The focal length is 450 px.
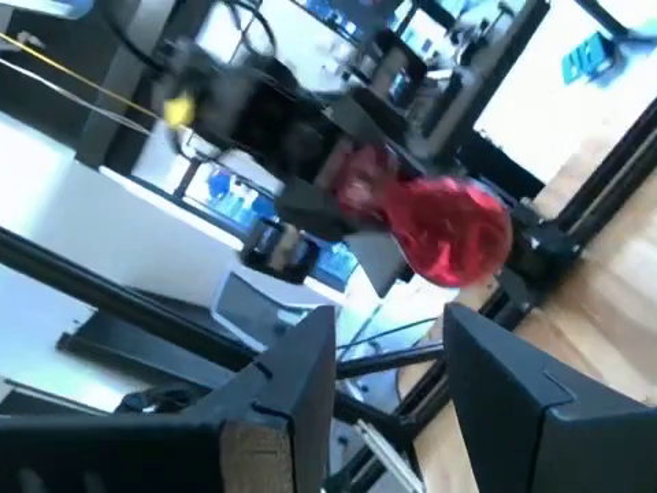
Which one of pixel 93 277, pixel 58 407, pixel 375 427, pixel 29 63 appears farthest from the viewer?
pixel 29 63

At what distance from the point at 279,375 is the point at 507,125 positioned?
3084 millimetres

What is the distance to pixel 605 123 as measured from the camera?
699 millimetres

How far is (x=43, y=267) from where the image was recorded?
2.003 feet

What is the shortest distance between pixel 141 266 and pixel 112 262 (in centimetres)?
23.0

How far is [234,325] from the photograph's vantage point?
2.353m

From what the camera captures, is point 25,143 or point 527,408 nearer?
point 527,408

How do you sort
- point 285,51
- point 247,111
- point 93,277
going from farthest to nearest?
point 285,51 → point 93,277 → point 247,111

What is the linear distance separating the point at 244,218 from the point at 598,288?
11.208 ft

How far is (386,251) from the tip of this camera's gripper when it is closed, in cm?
101.9

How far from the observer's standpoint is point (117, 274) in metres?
3.737

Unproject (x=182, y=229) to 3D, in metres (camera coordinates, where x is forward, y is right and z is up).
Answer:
(3.695, -1.191, 0.141)

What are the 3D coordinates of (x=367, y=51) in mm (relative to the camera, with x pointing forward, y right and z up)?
(290, 26, 128)

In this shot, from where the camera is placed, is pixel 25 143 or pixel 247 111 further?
pixel 25 143

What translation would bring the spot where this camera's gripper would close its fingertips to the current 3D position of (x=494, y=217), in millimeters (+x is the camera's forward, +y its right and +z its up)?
(144, 81, 36)

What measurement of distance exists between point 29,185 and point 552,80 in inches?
150.03

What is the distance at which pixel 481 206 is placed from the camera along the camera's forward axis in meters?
0.253

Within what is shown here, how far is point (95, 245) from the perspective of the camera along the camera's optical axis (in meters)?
3.671

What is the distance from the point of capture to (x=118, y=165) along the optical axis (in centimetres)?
366.0

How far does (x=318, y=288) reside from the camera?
12.776ft

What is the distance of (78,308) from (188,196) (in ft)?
3.859

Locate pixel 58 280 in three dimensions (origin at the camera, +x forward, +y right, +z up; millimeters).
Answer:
(617, -367, -46)

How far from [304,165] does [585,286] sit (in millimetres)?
476

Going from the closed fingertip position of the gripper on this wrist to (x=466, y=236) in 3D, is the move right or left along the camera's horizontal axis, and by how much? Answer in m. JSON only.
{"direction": "right", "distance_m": 0.063}

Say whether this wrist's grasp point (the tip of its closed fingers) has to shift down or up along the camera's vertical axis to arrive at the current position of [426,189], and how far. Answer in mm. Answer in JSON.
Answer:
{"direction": "up", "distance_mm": 50}

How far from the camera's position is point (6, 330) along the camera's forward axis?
2895mm

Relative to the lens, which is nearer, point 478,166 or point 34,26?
point 478,166
